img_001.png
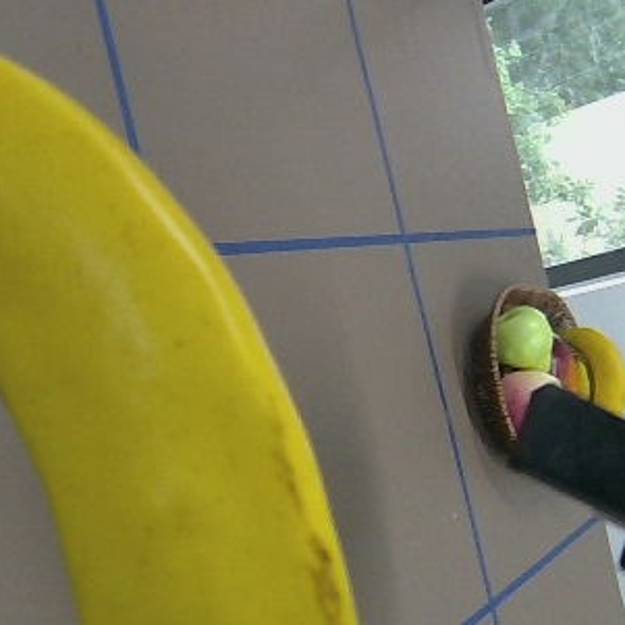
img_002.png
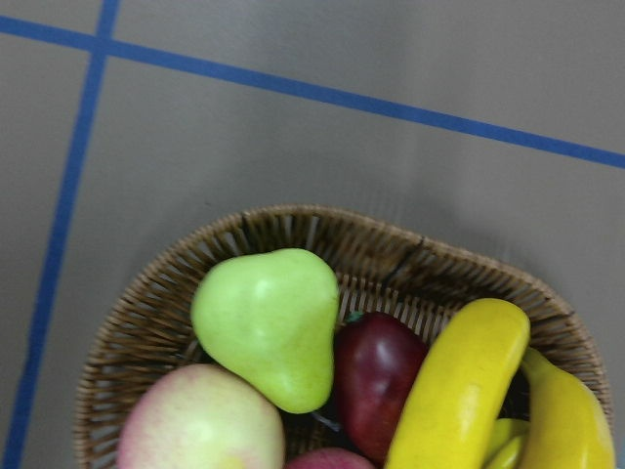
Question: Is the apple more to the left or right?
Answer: left

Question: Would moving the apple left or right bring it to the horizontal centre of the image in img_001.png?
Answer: left

